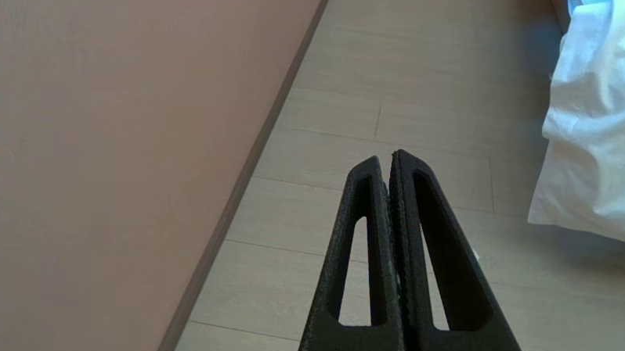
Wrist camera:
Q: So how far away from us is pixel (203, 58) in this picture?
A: 0.848 m.
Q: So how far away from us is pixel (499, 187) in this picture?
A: 1.213 m.
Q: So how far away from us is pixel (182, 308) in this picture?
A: 0.900 m.
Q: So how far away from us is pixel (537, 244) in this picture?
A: 1.079 m.
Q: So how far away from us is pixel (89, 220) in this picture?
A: 0.578 m.
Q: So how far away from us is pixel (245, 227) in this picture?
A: 1.112 m.
